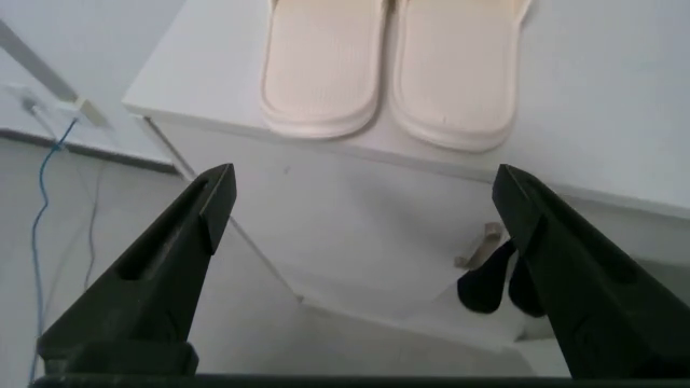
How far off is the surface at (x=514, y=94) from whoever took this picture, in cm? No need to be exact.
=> The depth is 22 centimetres.
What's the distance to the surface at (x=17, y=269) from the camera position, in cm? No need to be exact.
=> 111 centimetres, roughly.
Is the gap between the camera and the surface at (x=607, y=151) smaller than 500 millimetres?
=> Yep.
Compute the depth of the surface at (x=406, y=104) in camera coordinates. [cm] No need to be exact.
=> Close to 22 centimetres.
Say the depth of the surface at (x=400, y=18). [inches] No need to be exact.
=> Roughly 10 inches.
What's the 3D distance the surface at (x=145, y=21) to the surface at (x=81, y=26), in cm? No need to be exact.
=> Close to 15 centimetres.
